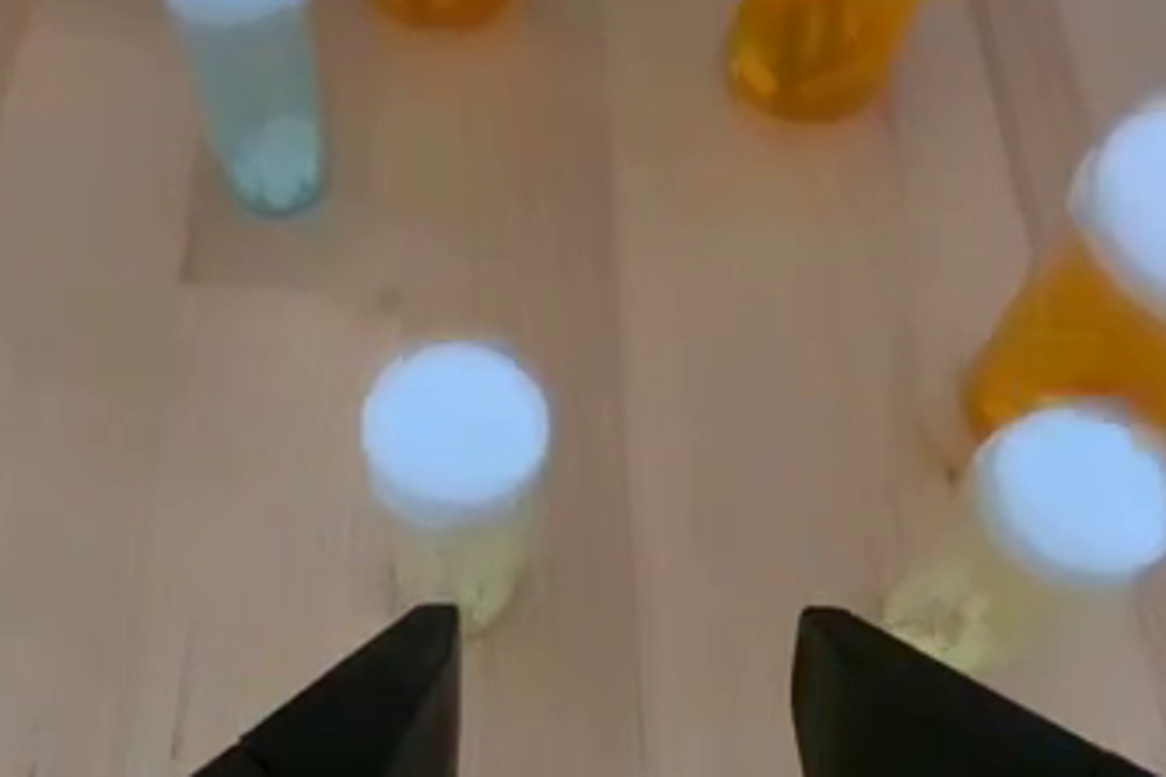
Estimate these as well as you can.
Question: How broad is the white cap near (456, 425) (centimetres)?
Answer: 2.6 cm

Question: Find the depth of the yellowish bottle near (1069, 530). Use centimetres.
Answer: 15.8 cm

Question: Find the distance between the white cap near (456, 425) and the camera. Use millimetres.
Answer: 159 mm

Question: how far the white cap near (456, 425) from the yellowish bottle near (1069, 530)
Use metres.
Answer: 0.087 m

